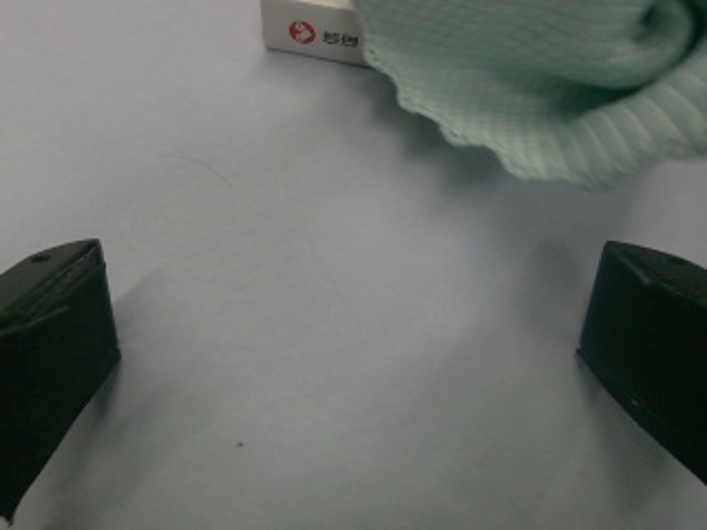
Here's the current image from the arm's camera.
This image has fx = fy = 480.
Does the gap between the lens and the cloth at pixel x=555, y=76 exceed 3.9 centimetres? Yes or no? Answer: yes
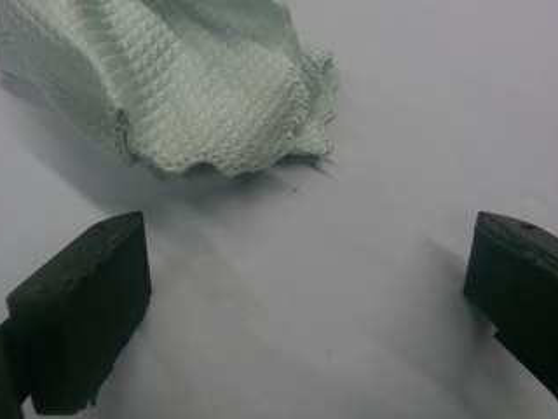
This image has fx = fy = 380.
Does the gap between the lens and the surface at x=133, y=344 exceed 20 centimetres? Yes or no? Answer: no
